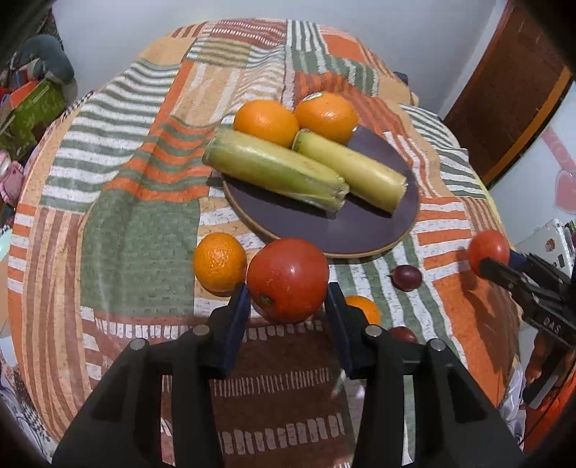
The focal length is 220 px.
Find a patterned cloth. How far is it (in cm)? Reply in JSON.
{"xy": [121, 200], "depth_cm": 14.6}
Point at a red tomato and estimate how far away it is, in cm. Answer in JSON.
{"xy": [287, 277], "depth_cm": 10.1}
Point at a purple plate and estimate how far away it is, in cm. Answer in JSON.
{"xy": [360, 229], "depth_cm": 17.6}
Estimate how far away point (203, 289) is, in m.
0.138
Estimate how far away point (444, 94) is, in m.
1.399
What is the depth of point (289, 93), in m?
0.274
